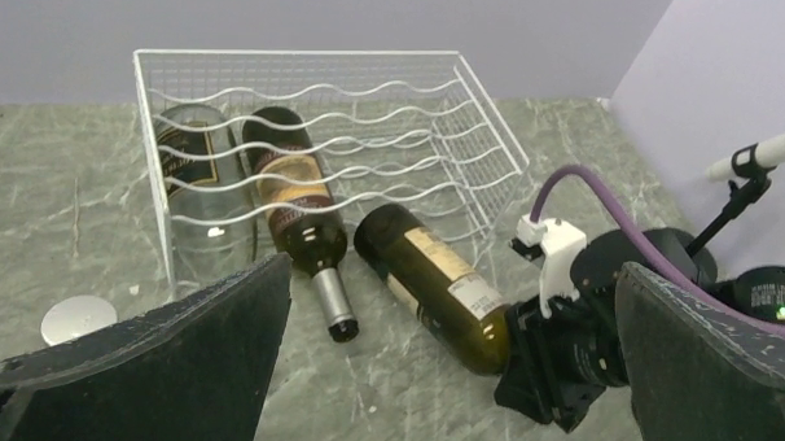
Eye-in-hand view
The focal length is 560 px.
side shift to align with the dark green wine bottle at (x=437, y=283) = 0.033 m left
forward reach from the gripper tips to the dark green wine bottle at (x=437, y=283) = 0.201 m
